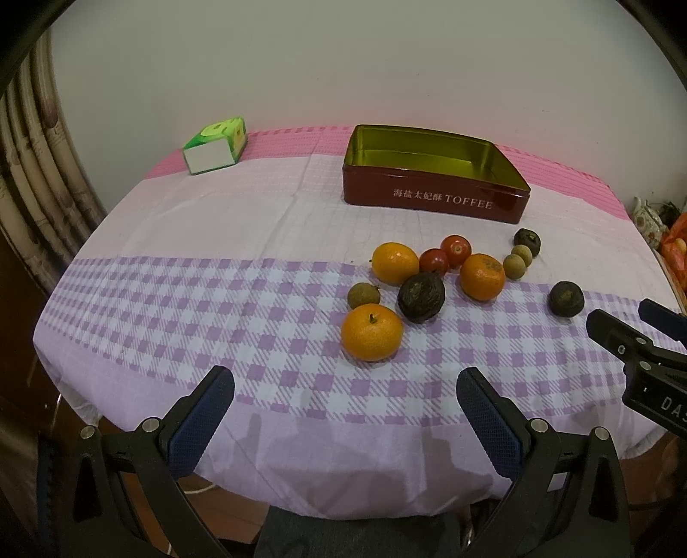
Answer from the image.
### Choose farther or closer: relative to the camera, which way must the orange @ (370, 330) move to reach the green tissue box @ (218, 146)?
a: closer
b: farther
b

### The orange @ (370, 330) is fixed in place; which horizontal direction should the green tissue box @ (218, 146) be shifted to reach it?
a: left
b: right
b

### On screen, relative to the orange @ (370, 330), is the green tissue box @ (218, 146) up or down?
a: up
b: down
a

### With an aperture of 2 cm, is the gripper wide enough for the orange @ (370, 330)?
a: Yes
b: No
b

